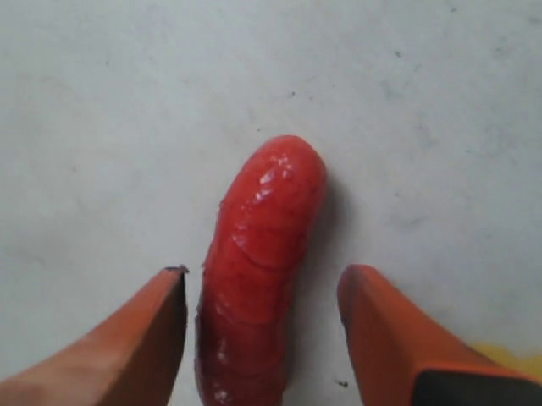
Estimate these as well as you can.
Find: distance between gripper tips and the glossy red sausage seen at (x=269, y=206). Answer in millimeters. 30
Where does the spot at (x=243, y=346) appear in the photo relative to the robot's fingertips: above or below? below
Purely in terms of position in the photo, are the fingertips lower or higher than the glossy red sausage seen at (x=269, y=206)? lower
